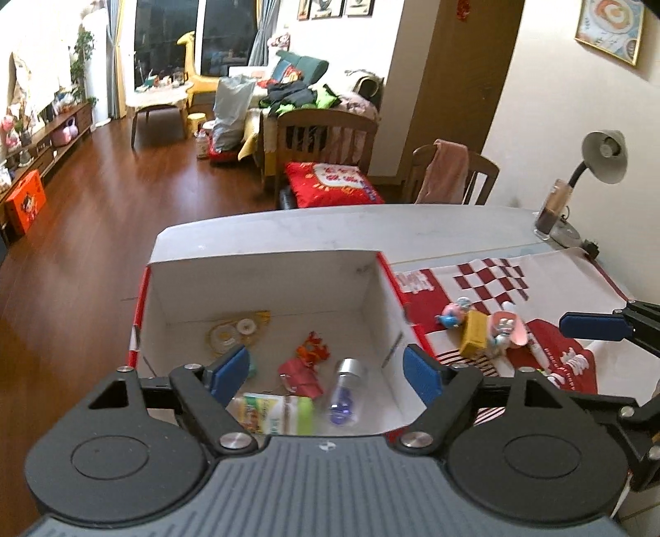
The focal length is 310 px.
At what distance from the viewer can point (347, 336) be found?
1.316ft

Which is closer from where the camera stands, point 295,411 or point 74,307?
point 295,411

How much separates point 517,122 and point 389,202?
128.0cm

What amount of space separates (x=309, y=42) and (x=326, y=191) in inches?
120.40

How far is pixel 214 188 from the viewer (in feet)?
6.75

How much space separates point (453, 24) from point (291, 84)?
1.35m

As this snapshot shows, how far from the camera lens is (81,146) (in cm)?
249.4

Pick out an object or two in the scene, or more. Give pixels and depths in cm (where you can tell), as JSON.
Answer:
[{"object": "desk lamp", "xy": [602, 159]}, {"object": "yellow block", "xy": [474, 335], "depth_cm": 39.3}, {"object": "white table", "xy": [371, 225], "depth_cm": 60.5}, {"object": "green cap", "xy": [305, 416], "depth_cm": 27.4}, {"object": "red-and-white checked cloth", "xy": [495, 277], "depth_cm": 53.0}, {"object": "silver cap", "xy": [350, 367], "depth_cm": 32.7}]

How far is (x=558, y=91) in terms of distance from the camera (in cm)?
76.7

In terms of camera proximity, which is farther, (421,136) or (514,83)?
(421,136)

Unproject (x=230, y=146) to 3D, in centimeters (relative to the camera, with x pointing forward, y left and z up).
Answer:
(222.4, 76.1, 103.0)

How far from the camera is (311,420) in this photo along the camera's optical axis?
0.910 ft

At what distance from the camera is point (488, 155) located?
121.4 centimetres

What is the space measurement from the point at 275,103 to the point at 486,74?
1.80 m

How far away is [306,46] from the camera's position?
117.28 inches

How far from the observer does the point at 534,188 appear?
101.5cm

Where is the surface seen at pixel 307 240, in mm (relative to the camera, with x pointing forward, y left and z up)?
(543, 32, 63)

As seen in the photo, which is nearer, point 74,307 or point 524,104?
point 524,104
